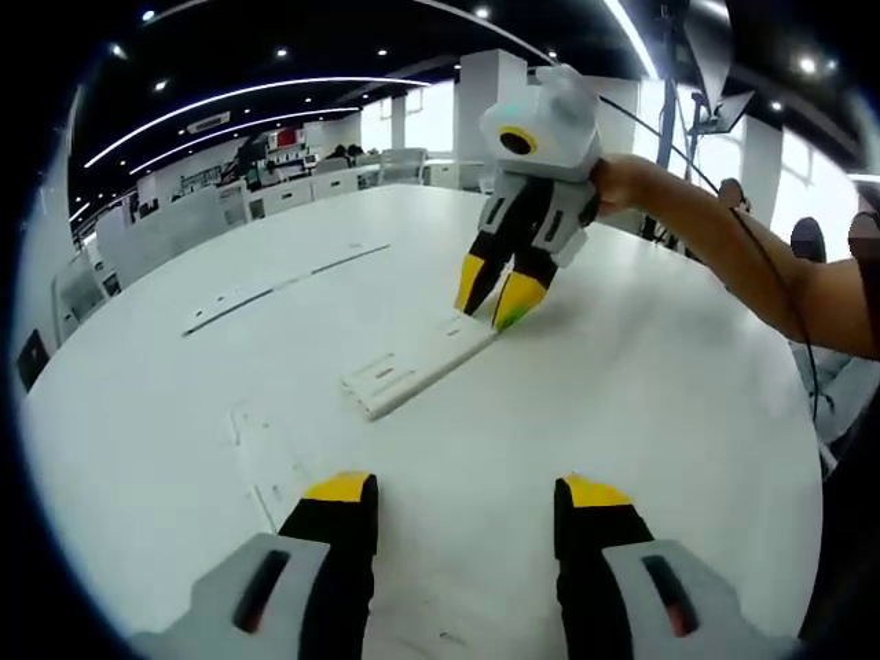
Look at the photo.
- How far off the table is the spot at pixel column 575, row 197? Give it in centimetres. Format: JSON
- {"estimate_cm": 10}
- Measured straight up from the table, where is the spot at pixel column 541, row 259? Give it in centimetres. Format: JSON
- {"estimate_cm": 6}
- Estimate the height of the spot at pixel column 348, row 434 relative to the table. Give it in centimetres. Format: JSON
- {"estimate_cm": 0}
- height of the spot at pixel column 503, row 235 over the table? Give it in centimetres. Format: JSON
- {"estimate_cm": 6}
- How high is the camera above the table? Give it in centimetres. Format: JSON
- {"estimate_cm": 13}
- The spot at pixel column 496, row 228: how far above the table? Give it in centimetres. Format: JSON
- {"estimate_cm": 7}
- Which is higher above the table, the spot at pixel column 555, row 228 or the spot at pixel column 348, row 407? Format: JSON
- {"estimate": "spot at pixel column 555, row 228"}
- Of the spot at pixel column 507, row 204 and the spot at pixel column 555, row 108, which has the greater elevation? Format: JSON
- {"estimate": "spot at pixel column 555, row 108"}
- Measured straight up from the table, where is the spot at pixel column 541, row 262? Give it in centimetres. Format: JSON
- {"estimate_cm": 6}
